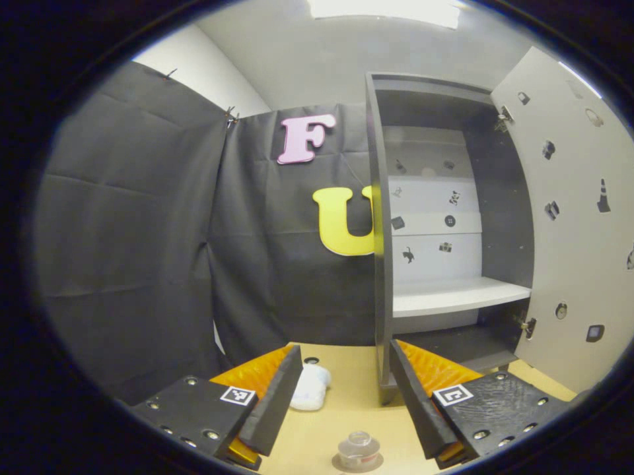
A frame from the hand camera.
Which is at a greater distance from the camera, point [382, 105] or point [208, 335]? -> Point [208, 335].
Give the depth of point [422, 169] relative to the camera. -> 605 mm.
camera to point [255, 201] distance pls -> 907 mm.
distance camera point [294, 323] -> 812 mm.
Measured from the camera, is point [185, 330] farther than point [226, 273]? Yes or no? -> No.
How far apart are point [255, 201] and point [294, 323] in real space, point to point? -> 619 mm.
